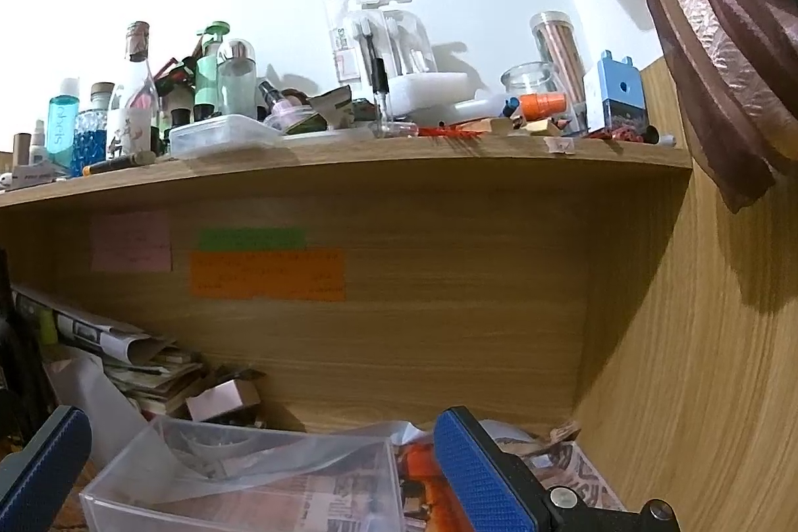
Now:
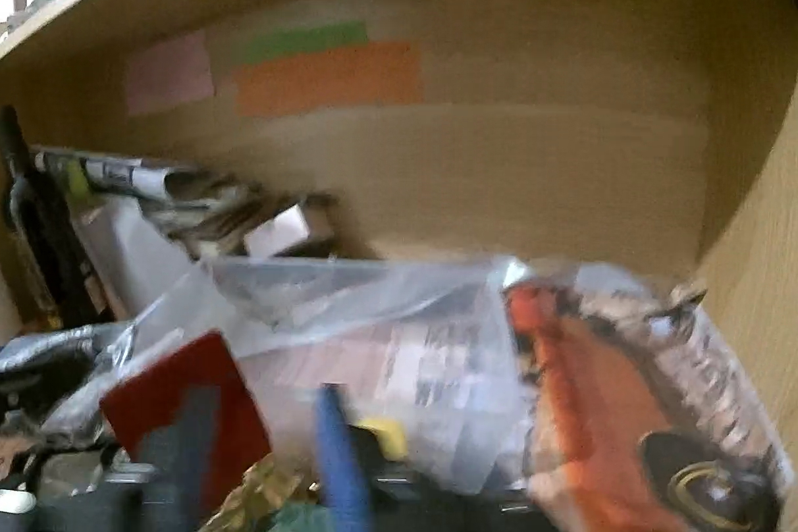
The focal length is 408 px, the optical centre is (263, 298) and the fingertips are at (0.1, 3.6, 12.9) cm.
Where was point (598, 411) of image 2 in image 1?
out of view
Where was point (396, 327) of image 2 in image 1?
[310, 479]
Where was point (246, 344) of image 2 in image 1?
[186, 489]
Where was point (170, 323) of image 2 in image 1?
[128, 471]
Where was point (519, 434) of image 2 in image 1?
out of view
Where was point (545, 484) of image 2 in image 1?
out of view
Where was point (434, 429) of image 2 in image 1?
out of view
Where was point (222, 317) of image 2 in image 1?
[168, 466]
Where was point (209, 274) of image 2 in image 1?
[159, 432]
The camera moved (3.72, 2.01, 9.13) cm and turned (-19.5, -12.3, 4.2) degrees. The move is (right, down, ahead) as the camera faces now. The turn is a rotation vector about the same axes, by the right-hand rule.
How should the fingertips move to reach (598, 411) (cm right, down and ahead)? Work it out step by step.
In image 1: out of view, so can't triangulate
Depth ≈ 21.4 cm
Right of the camera ≈ 24.6 cm
Down from the camera ≈ 8.2 cm
From the fingertips = (right, down, depth) - fingertips = (24.6, 8.2, 21.4) - (0.1, 3.6, 12.9) = (24.5, 4.6, 8.5) cm
Is that point where the fingertips would close? no
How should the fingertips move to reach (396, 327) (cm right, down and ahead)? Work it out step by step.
In image 1: (310, 479)
Lens distortion: small
With the camera's turn undone = (310, 479) rotated by (19.5, 12.3, -4.2) degrees = (403, 327)
Parallax in x = 403 - 396 = 7 px, too small to triangulate
Depth ≈ 35.8 cm
Right of the camera ≈ 12.1 cm
Down from the camera ≈ 2.6 cm
From the fingertips = (right, down, depth) - fingertips = (12.1, 2.6, 35.8) - (0.1, 3.6, 12.9) = (12.0, -1.0, 22.9) cm
Is that point where the fingertips would close? no
